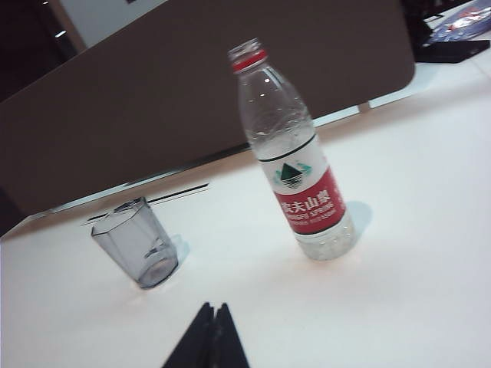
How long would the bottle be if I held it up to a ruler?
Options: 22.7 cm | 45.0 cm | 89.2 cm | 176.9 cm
22.7 cm
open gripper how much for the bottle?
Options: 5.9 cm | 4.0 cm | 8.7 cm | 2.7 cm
5.9 cm
